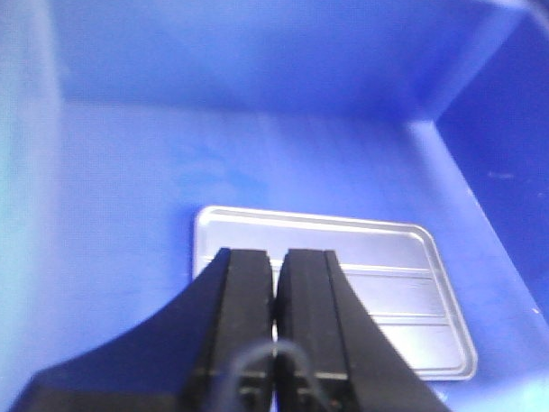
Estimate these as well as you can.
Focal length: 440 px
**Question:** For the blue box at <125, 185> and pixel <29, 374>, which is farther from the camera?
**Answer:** The blue box at <125, 185>

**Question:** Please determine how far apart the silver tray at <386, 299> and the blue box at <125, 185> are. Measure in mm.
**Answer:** 239 millimetres

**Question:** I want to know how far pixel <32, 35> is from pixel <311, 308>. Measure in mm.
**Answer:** 327 millimetres

